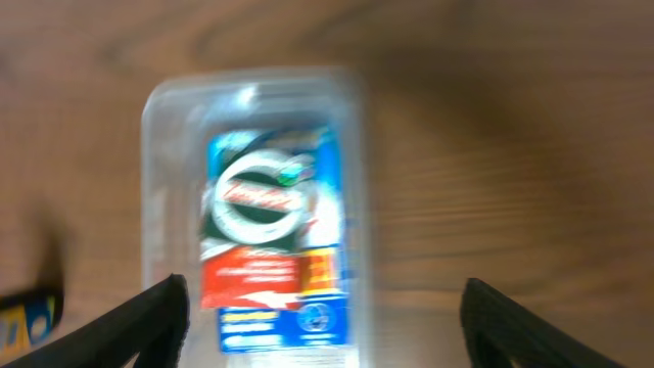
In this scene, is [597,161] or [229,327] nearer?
[229,327]

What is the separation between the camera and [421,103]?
29.0 cm

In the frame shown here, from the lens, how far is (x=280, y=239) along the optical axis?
0.753ft

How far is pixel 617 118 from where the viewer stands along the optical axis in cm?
27.6

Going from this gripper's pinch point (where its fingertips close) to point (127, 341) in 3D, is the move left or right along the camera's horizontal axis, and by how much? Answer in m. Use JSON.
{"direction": "left", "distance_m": 0.040}

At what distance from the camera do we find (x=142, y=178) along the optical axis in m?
0.305

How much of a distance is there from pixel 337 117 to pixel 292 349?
19.4 cm

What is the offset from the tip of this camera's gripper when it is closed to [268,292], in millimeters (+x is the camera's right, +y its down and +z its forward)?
(-38, 40, 130)

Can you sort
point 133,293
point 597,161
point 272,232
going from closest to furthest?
point 272,232
point 597,161
point 133,293

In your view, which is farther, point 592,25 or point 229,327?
point 592,25

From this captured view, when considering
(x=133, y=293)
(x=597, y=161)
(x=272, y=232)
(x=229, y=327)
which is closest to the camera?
(x=272, y=232)

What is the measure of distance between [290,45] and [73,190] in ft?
0.806

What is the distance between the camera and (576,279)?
0.271m

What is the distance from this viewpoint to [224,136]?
0.891 feet

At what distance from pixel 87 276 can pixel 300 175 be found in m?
0.228

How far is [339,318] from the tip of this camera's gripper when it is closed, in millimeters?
173

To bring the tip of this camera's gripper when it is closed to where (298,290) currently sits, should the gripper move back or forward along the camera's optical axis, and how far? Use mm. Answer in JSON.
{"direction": "forward", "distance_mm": 131}

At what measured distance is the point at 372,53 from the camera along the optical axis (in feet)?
0.972

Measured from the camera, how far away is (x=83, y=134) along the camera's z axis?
313 mm

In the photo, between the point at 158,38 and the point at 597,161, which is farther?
the point at 158,38

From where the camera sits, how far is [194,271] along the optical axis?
296 millimetres

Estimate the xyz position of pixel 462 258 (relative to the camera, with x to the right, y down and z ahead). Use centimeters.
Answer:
(11.7, 6.4, 27.9)

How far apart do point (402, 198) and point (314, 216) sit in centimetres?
8.2

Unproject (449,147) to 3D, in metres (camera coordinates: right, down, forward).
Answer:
(0.108, -0.030, 0.286)

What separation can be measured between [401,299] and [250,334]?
12.6 centimetres

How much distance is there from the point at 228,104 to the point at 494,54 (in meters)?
0.240

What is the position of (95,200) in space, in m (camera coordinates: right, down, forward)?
(-0.214, 0.017, 0.308)
